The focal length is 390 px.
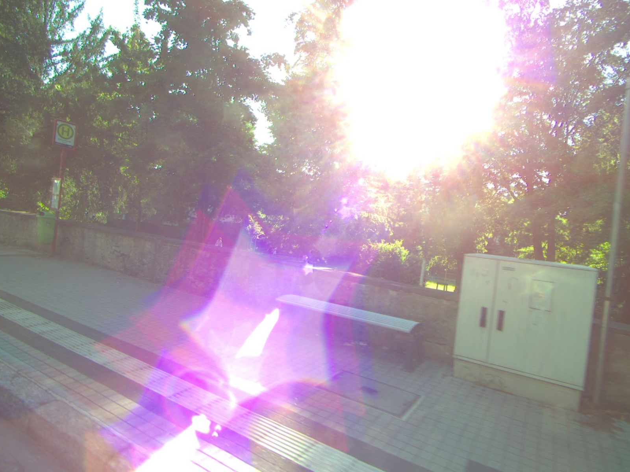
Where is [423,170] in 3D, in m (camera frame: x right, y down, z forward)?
(2.02, -1.17, 7.24)

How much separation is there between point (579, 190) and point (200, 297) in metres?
7.41

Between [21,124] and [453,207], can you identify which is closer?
[453,207]

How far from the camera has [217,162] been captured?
9.10 meters

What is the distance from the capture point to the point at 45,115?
12.6 meters

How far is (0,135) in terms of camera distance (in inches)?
477

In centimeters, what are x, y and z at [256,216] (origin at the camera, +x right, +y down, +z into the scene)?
(-158, -52, 1052)

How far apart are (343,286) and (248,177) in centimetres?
494

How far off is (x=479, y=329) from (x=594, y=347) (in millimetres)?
1045

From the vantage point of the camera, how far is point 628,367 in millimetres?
3616

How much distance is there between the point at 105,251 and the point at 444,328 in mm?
7133

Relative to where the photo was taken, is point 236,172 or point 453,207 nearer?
point 453,207

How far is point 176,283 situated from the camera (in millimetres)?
7050

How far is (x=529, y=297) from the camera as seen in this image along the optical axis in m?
3.75

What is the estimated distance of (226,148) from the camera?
9.34 m

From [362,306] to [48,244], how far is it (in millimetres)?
7841

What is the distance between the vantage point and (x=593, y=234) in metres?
6.36

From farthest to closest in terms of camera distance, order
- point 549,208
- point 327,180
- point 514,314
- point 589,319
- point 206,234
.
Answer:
point 327,180
point 206,234
point 549,208
point 514,314
point 589,319

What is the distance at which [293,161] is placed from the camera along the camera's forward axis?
18.4 meters

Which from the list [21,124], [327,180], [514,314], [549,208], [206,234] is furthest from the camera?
[327,180]

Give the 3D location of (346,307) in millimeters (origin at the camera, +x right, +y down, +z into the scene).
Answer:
(417, 930, 5208)

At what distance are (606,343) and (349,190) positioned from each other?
17099 mm

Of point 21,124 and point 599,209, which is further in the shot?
point 21,124
